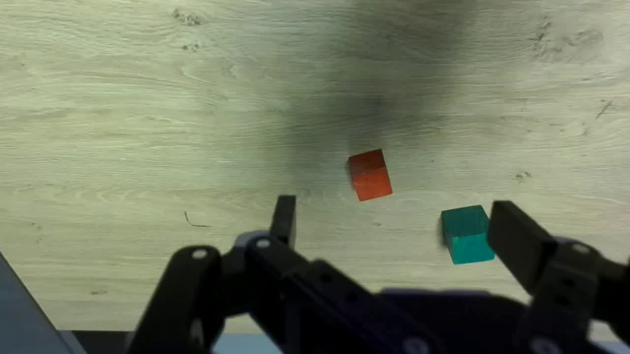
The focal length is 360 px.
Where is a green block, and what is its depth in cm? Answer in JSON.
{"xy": [468, 235], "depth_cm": 43.3}
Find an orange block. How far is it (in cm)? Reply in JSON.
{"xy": [370, 176], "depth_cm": 41.4}
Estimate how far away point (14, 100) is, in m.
0.39
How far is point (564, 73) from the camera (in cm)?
36.4
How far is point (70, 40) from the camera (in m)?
0.35
